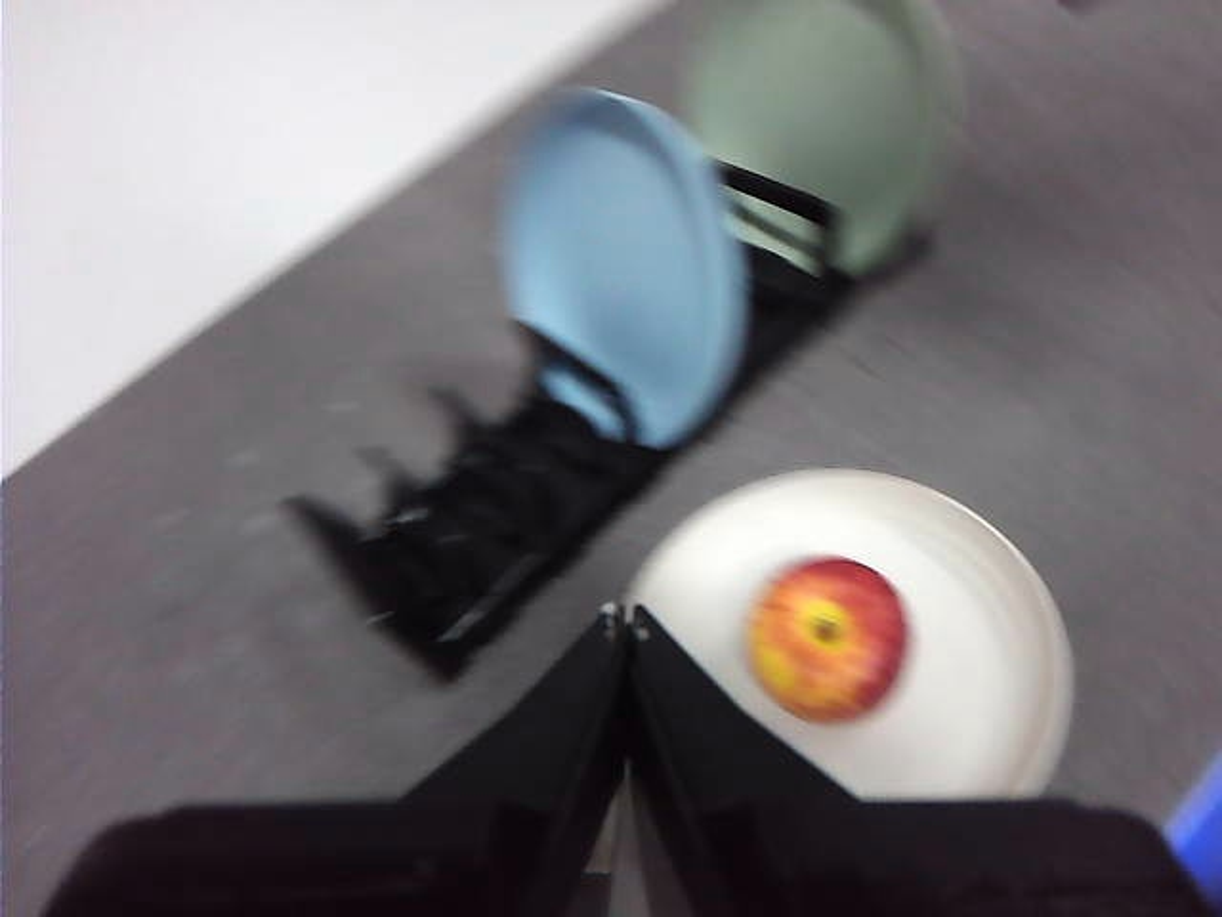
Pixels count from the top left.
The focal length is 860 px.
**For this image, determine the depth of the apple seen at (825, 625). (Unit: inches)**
Approx. 14.7 in

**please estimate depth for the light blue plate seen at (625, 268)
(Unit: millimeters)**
Approx. 513 mm

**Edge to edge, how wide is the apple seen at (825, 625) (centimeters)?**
Approx. 6.9 cm

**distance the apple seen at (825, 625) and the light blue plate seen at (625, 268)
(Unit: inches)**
Approx. 9.7 in

